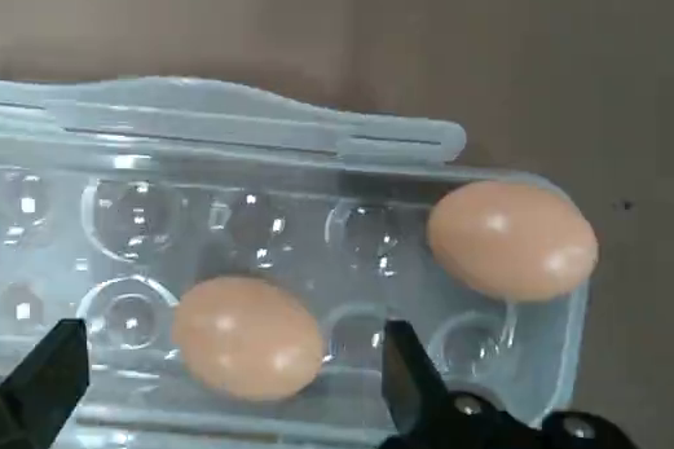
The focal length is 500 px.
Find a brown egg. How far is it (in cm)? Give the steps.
Position in the image: (246, 338)
Endpoints: (173, 338), (321, 338)
Size in pixels = 321 - 173 = 148 px
Actual size ≈ 5.5 cm
Distance from the camera = focal length × actual size / size in pixels = 500 × 5.5 / 148 = 18.6 cm
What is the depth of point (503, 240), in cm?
16.8
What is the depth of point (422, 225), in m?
0.21
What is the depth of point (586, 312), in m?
0.21
